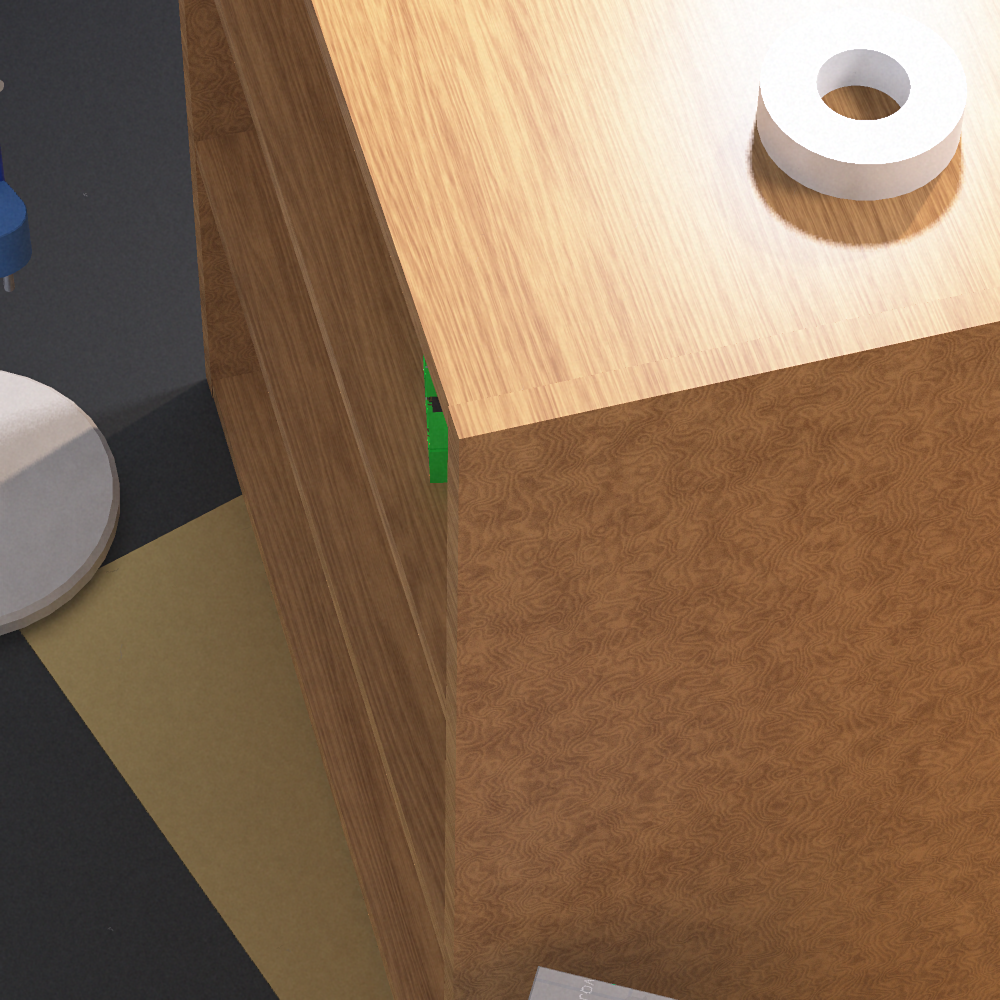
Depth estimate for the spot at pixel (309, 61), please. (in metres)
1.7 m
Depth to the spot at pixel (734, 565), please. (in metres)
1.4 m
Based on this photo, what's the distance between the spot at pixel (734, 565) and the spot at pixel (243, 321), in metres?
0.6 m
